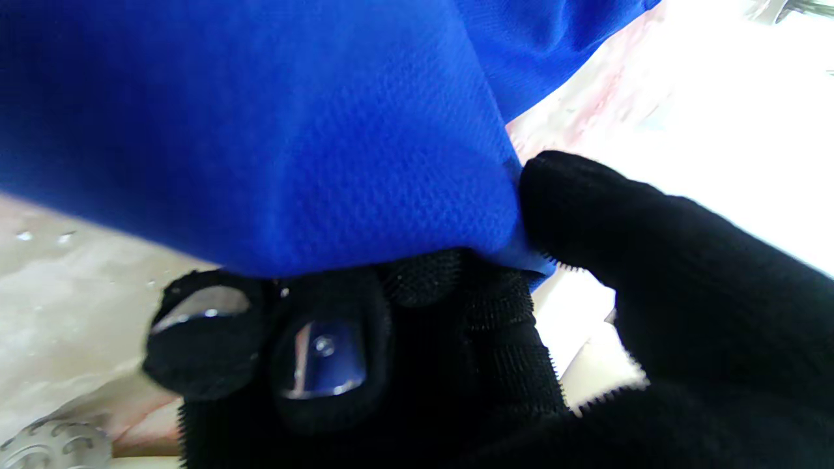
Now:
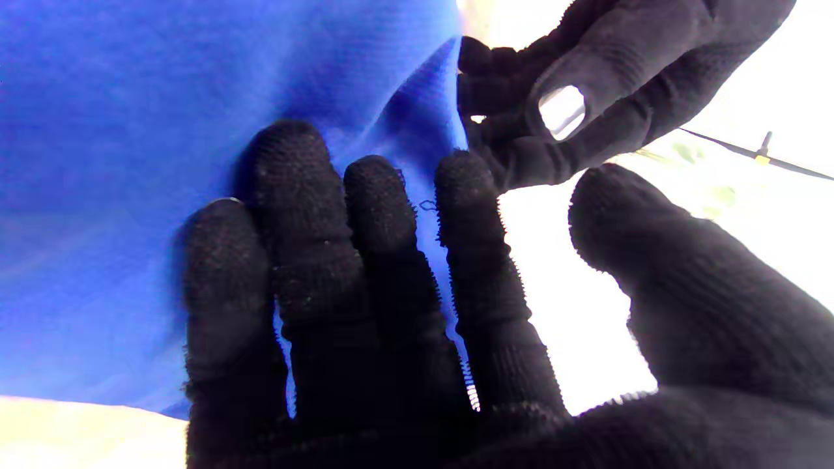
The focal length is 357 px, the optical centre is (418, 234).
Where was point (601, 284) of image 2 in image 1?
[747, 150]
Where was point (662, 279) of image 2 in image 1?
on the gripper
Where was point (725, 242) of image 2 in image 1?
on the gripper
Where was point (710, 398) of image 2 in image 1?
on the gripper
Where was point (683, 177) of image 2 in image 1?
out of view
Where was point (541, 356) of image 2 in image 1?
on the gripper
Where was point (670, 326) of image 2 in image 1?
on the gripper
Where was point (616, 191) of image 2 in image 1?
on the gripper
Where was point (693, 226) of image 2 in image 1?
on the gripper
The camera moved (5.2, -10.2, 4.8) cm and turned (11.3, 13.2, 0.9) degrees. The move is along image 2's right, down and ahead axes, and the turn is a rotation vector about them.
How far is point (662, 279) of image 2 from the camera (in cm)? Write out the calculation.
In image 1: it moves with the camera, so can't triangulate
Depth by eye ≈ 6.4 cm
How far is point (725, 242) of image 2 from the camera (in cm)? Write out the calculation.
In image 1: it moves with the camera, so can't triangulate
Depth by eye ≈ 6.2 cm
